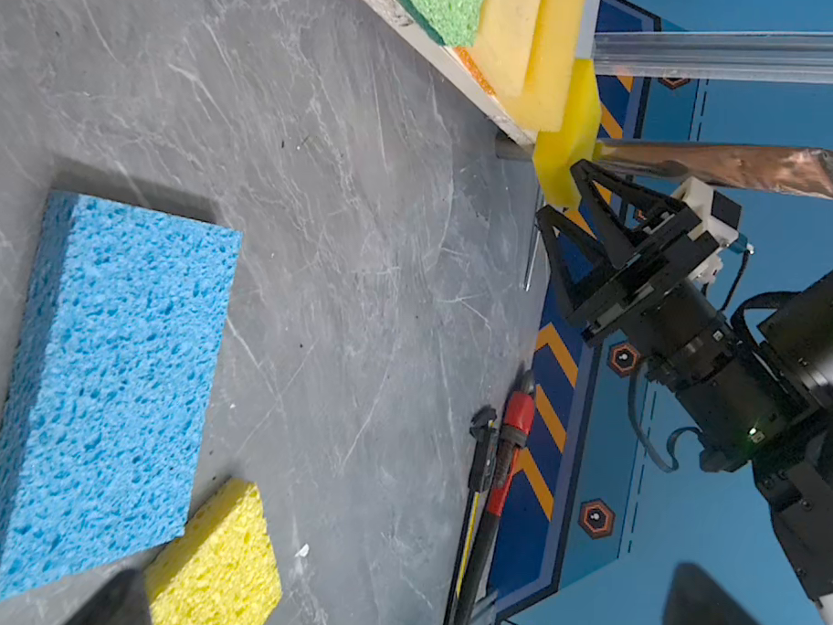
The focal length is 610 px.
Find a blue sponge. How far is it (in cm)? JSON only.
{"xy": [131, 279], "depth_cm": 21.3}
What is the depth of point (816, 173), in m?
0.456
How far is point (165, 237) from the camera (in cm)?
22.3
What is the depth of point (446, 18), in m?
0.252
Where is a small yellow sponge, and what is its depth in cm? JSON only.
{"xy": [216, 572], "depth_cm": 27.8}
